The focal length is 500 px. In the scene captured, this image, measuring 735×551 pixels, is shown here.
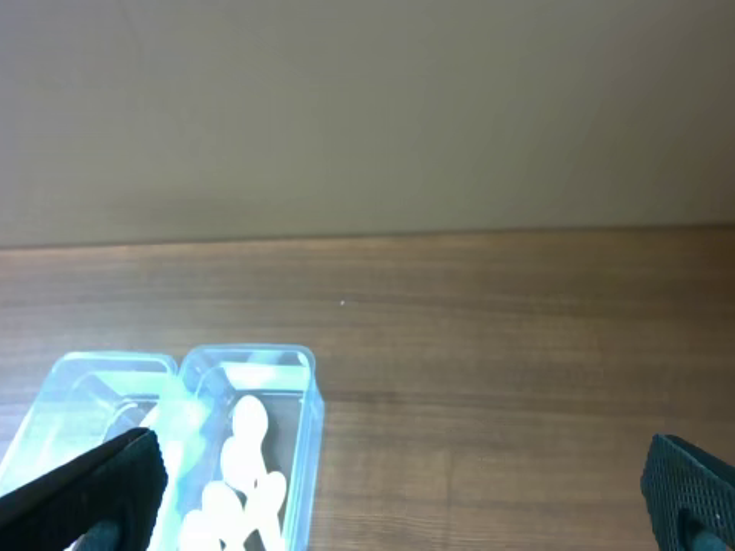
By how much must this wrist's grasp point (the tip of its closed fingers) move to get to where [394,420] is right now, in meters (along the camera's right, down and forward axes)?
(0.023, 0.120, 0.435)

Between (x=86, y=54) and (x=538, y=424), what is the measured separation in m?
0.573

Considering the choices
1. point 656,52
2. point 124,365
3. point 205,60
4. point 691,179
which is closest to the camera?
point 656,52

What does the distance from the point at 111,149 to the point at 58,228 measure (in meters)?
0.211

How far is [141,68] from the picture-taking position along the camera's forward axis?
49.1 cm

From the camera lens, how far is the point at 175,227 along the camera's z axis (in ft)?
2.294

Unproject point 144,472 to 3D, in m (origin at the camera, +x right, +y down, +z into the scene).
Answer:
(-0.040, 0.035, 0.092)

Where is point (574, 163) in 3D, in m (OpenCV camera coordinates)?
(0.235, -0.127, 0.544)

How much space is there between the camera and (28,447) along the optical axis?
0.492 meters

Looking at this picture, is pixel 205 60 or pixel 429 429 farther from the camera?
pixel 429 429

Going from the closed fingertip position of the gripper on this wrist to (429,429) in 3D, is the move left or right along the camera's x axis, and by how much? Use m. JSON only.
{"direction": "right", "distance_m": 0.059}

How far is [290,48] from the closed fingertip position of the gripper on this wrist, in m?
0.443

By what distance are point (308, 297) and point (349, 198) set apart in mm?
135

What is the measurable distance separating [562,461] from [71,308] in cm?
63.0

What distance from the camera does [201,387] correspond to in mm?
541

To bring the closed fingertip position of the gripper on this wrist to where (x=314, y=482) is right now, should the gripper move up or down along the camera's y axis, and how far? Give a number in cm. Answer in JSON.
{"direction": "down", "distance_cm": 17.4}

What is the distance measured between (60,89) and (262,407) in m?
0.388

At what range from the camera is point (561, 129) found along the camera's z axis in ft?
1.663

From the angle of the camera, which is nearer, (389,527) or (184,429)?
(389,527)

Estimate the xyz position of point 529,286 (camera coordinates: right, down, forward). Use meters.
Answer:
(0.200, 0.014, 0.601)

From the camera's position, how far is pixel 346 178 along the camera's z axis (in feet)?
1.951

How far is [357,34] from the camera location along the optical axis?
1.441 ft

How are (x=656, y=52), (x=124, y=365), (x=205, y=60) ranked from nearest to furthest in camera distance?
1. (x=656, y=52)
2. (x=205, y=60)
3. (x=124, y=365)

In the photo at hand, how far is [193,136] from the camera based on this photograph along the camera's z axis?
1.833 feet

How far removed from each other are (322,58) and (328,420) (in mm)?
365

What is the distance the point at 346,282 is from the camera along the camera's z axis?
0.641 meters

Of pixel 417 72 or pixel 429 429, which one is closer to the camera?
pixel 417 72
